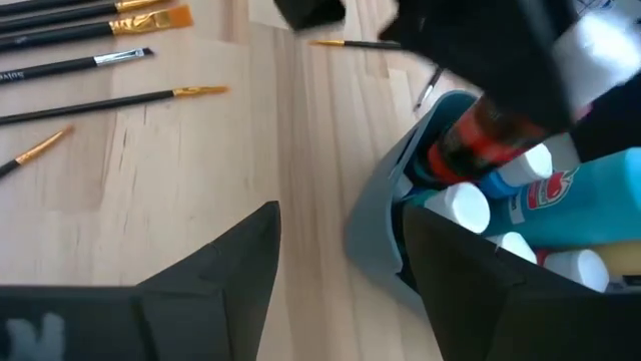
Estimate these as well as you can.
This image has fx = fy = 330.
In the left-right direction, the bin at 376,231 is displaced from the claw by 2.2 cm right.
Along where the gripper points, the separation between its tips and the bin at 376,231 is 6.8 cm.
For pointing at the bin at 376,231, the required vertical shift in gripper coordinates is down.
